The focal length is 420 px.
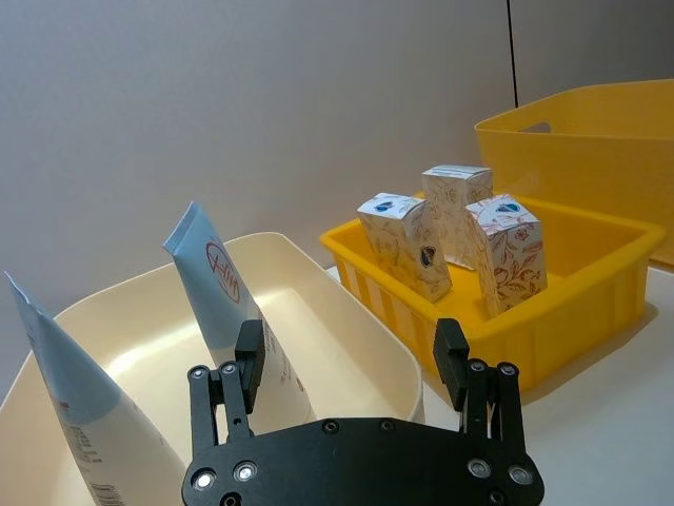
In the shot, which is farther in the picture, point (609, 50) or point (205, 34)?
point (609, 50)

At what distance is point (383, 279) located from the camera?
1.055 feet

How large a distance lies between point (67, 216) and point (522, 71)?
58.4cm

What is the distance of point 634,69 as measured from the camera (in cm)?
64.1

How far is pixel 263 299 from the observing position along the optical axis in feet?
1.577

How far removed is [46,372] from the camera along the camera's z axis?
184mm

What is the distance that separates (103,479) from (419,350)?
8.65 inches

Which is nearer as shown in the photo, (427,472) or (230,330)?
(427,472)

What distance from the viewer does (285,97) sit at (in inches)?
17.76

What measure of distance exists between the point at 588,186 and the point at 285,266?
314mm

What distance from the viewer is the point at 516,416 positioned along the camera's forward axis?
0.140 meters

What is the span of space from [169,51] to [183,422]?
340mm

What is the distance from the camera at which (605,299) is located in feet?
0.913

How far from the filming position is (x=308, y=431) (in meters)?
0.118

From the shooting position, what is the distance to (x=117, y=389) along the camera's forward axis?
0.204 meters

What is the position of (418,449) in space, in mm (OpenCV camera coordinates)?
(23, 53, 113)

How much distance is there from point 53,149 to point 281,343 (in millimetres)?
281

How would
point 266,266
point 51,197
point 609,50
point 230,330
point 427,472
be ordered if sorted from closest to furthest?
1. point 427,472
2. point 230,330
3. point 51,197
4. point 266,266
5. point 609,50

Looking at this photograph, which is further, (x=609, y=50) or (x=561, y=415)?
(x=609, y=50)

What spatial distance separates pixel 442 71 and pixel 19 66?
17.48 inches

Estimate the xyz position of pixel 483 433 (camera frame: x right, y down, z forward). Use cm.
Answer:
(4.9, 5.9, 13.6)

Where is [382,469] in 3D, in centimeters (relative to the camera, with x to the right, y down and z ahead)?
(1.2, 5.6, 10.7)

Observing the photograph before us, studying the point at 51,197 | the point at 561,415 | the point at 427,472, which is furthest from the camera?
the point at 51,197
